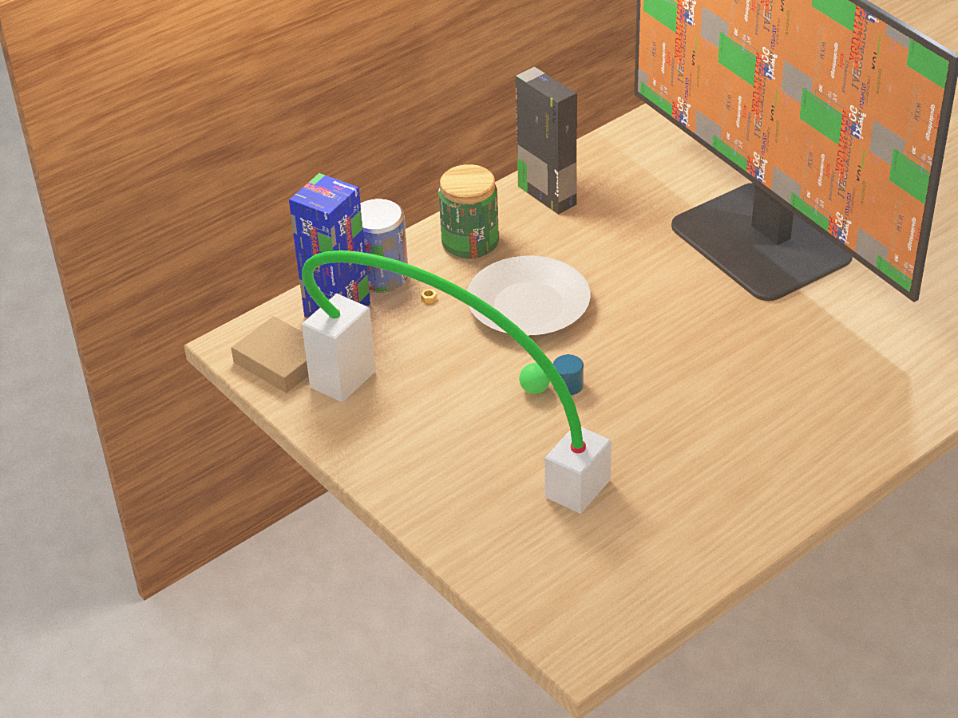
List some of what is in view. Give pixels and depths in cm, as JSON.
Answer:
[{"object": "plate", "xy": [532, 293], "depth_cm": 238.9}, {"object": "box", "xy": [546, 140], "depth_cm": 245.8}]

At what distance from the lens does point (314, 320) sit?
7.204ft

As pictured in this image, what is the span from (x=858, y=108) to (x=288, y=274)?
1086 millimetres

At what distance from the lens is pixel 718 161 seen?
2.606m

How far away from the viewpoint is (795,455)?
2.150 metres

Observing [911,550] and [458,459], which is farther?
[911,550]

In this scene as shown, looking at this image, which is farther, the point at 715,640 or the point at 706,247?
the point at 715,640

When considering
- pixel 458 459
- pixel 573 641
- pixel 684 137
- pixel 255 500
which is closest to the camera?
pixel 573 641

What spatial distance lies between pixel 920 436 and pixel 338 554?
1285 millimetres

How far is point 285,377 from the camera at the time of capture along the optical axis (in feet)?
7.367

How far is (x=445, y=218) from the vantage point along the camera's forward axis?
2.419 metres

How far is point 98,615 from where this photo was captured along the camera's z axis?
3055mm

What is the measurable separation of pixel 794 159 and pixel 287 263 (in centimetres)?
93.1

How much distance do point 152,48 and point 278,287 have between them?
540mm

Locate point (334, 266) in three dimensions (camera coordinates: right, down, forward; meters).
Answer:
(-0.187, -0.120, 2.272)

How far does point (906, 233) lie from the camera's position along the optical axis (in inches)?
85.45

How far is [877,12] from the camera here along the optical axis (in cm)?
205.4

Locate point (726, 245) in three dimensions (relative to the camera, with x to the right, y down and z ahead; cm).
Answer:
(34.3, -15.8, 244.2)
